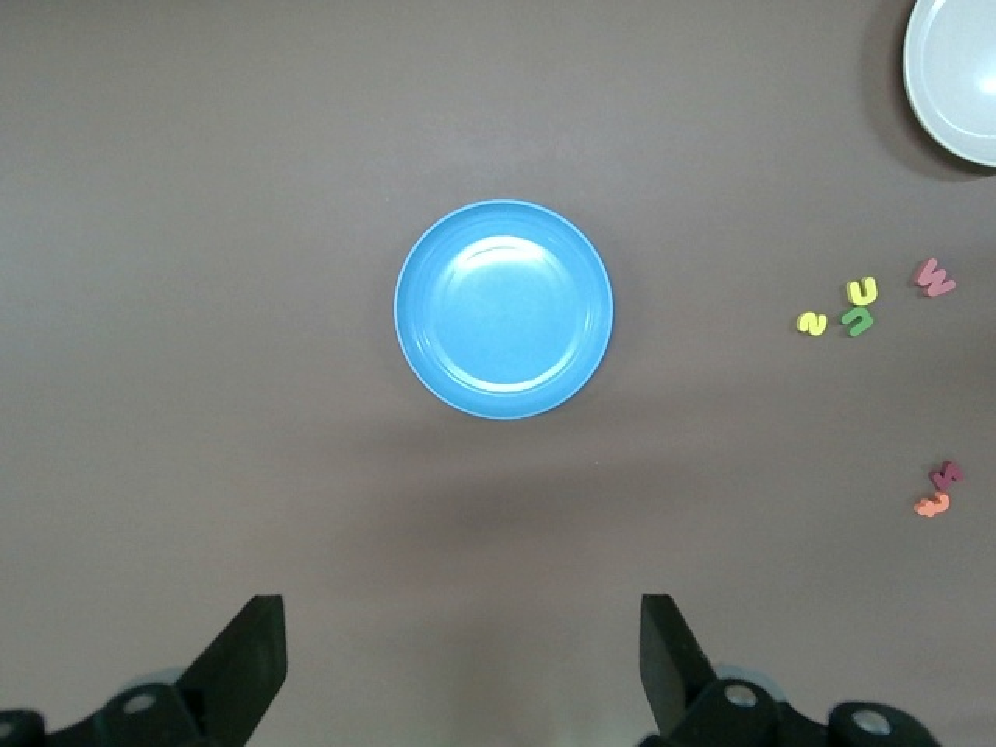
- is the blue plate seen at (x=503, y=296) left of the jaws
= No.
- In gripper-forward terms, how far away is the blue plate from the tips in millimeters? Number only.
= 408
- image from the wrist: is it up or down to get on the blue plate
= up
